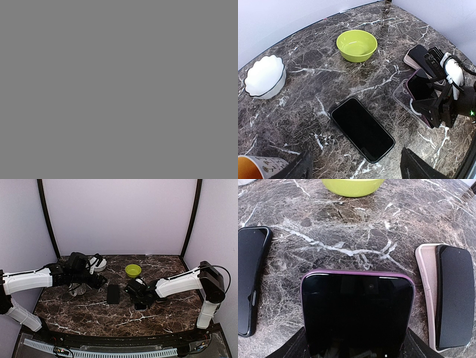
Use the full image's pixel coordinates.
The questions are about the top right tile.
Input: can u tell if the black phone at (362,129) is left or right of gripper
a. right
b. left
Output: a
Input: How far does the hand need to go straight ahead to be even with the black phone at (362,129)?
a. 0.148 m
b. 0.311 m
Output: a
